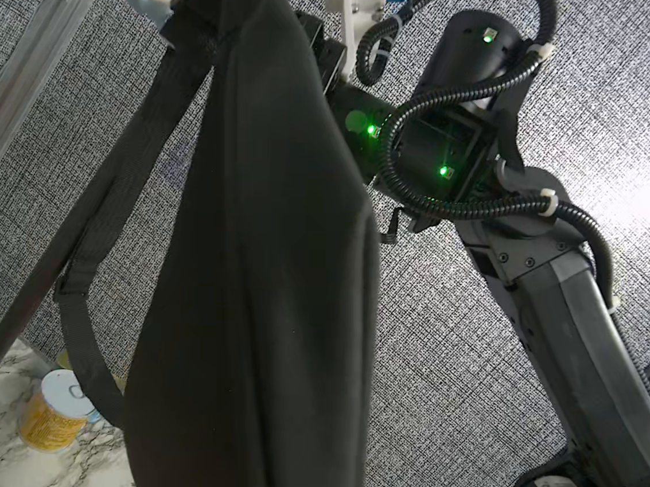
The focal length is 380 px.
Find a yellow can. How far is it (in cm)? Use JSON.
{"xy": [59, 410], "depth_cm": 45.6}
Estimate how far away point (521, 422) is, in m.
0.61
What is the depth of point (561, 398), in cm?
27.7
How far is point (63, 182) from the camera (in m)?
0.60
